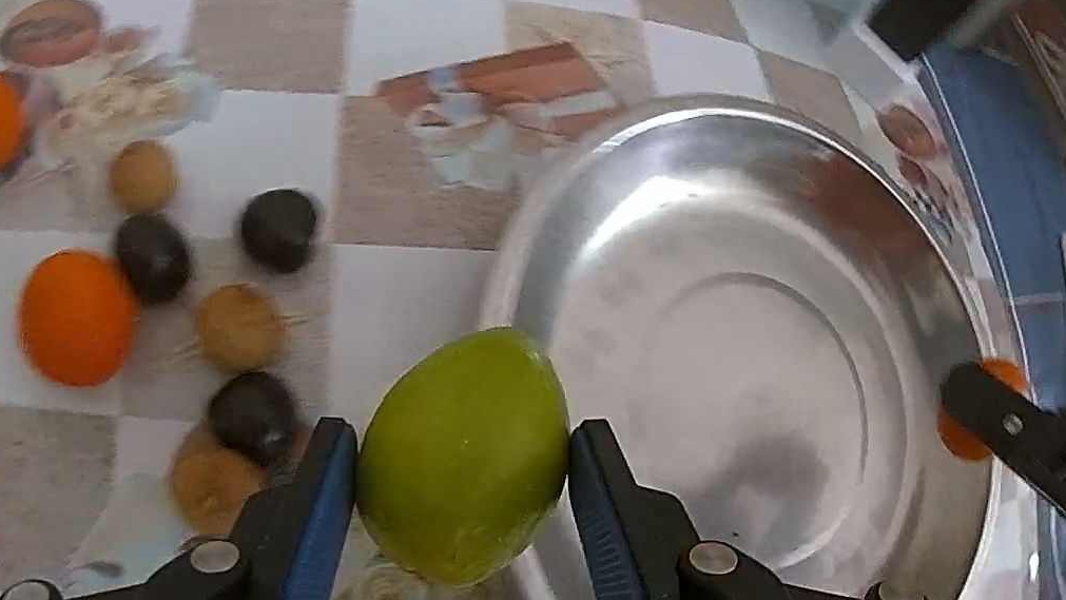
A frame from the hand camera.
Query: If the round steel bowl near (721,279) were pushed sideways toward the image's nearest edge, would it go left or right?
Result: right
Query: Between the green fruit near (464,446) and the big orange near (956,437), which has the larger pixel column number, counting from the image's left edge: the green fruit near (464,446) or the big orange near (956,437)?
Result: the big orange
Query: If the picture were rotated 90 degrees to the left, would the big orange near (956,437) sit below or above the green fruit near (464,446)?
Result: above
